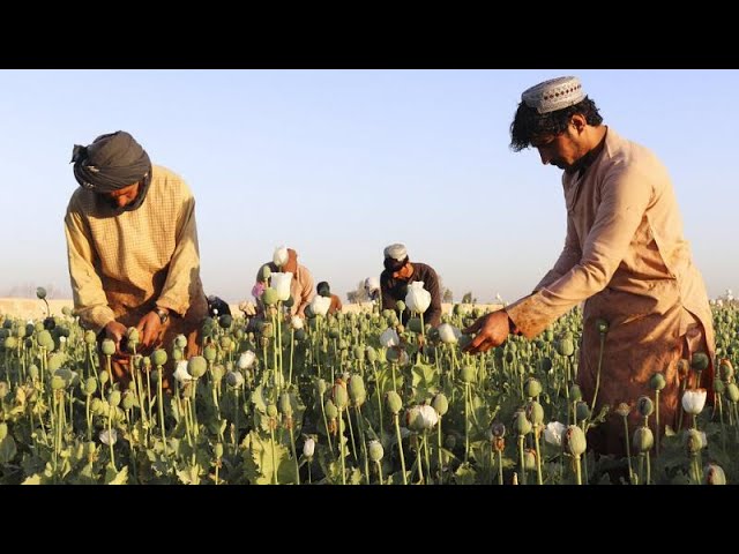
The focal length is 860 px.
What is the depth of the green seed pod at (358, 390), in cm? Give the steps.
Opposite edges: (353, 374), (360, 406)
Actual span ~ 10.9 cm
Span in the image = sqrt((360 - 353)**2 + (406 - 374)**2) = 33 px
Depth = focal length * actual span / span in the image = 860 * 10.9 / 33 = 284.1 cm
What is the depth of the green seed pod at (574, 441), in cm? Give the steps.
Opposite edges: (575, 425), (575, 457)
Actual span ~ 8.9 cm
Span in the image = 457 - 425 = 32 px
Depth = focal length * actual span / span in the image = 860 * 8.9 / 32 = 239.2 cm
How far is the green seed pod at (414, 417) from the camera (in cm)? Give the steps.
Opposite edges: (414, 406), (413, 430)
Actual span ~ 7.3 cm
Span in the image = sqrt((414 - 413)**2 + (430 - 406)**2) = 24 px
Depth = focal length * actual span / span in the image = 860 * 7.3 / 24 = 261.6 cm
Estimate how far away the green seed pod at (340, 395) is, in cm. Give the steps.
Opposite edges: (338, 383), (341, 410)
Actual span ~ 8.6 cm
Span in the image = sqrt((341 - 338)**2 + (410 - 383)**2) = 27 px
Depth = focal length * actual span / span in the image = 860 * 8.6 / 27 = 273.9 cm
